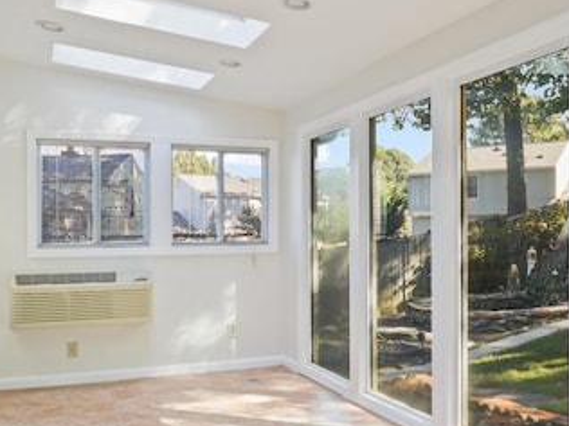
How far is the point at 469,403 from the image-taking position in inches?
134

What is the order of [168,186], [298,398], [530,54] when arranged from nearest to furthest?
[530,54] → [298,398] → [168,186]

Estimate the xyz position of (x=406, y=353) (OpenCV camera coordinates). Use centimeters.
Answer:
(78, 90, 404)

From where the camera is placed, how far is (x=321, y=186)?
5277mm

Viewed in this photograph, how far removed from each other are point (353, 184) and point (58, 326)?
2.54 metres

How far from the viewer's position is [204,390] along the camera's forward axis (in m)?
4.90

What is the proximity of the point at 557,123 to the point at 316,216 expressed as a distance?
268 centimetres

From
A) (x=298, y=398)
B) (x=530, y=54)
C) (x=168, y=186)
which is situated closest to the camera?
(x=530, y=54)

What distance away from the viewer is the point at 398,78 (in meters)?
4.00

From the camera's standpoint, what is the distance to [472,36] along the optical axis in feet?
10.9

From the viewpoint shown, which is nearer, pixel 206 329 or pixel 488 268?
pixel 488 268

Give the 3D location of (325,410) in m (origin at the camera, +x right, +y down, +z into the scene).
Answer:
(0.28, 1.36, 4.30)

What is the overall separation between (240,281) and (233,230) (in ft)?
1.52

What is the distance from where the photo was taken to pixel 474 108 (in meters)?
3.42

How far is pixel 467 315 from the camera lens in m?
3.44

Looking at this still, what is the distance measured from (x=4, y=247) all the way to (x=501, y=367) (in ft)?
12.5

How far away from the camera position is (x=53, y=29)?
14.3ft

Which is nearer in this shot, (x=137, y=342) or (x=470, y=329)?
(x=470, y=329)

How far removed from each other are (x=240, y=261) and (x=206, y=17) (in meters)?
2.31

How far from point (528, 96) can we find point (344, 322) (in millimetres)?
2354

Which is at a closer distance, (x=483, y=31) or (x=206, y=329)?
(x=483, y=31)

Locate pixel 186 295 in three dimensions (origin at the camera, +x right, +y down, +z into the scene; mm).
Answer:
(-845, 725, 5553)

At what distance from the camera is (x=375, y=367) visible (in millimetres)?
4375
